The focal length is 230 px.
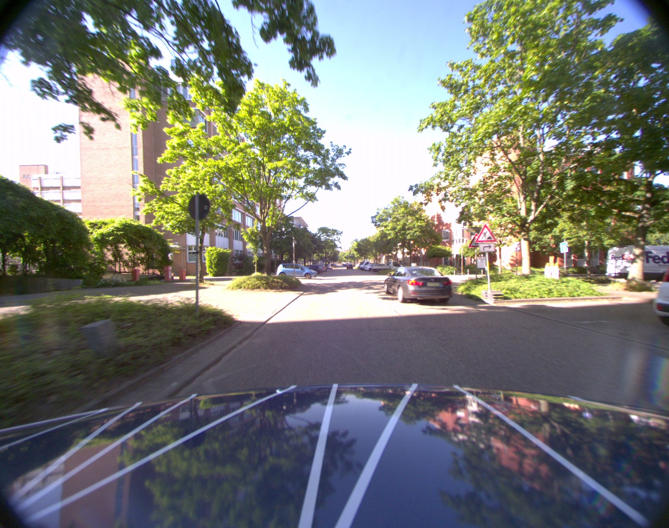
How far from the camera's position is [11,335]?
4.06 meters

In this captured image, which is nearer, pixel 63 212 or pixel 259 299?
pixel 259 299

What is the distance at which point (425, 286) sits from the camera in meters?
7.30

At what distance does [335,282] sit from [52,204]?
756 inches

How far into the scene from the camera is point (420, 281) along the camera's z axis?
296 inches

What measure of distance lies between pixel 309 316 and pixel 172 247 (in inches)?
904

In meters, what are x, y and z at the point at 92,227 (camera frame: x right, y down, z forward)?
(-18.70, -3.00, 18.01)

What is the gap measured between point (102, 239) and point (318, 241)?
142ft

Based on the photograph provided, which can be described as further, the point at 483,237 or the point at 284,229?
the point at 284,229

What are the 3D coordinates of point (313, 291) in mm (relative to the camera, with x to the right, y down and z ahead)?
(-1382, 1574, 14923)

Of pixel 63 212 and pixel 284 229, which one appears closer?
pixel 63 212

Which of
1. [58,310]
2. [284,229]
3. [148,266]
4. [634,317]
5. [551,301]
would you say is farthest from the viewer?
[284,229]

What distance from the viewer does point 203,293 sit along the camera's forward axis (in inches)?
477

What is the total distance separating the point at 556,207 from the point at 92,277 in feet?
100

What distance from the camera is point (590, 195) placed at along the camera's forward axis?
11066 mm

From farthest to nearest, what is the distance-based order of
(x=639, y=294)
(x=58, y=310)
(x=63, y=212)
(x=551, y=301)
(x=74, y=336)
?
(x=63, y=212) > (x=639, y=294) > (x=551, y=301) > (x=58, y=310) > (x=74, y=336)

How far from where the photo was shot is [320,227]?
74795mm

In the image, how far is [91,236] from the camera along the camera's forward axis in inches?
665

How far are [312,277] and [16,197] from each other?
64.3 ft

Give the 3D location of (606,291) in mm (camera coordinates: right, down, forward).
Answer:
(12044, 1118, 10444)

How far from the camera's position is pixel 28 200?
1270cm

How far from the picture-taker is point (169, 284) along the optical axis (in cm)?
1687

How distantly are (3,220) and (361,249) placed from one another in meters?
65.3
